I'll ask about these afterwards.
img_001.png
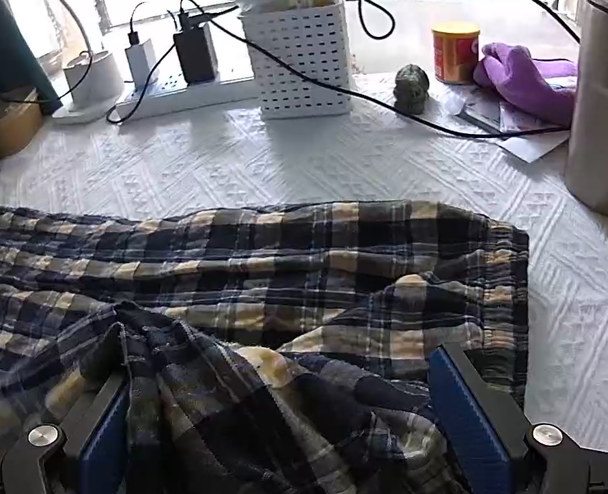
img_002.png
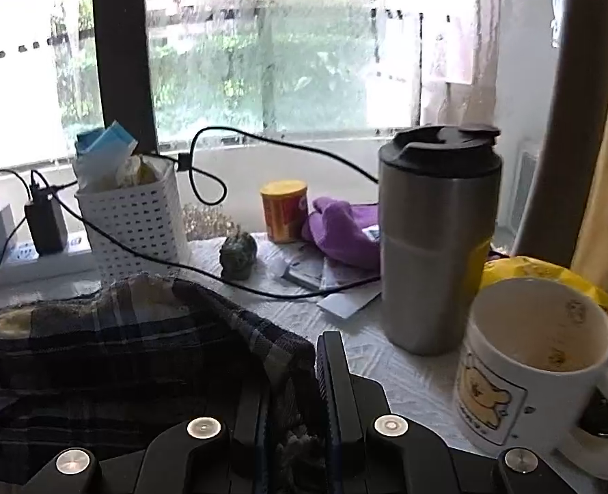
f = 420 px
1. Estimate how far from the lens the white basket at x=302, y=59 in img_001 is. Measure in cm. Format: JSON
{"result_cm": 36}
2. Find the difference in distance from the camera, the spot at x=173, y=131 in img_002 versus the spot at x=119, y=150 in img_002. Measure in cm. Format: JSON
{"result_cm": 14}
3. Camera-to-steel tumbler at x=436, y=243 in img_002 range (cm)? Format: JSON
{"result_cm": 27}
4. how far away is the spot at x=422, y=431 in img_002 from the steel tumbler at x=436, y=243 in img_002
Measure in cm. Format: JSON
{"result_cm": 21}
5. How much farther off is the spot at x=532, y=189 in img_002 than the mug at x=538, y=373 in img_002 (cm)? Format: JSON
{"result_cm": 36}
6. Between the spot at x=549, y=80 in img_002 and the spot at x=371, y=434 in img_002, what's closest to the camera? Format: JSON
{"result": "spot at x=371, y=434 in img_002"}
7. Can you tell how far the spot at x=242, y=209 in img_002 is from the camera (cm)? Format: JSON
{"result_cm": 56}
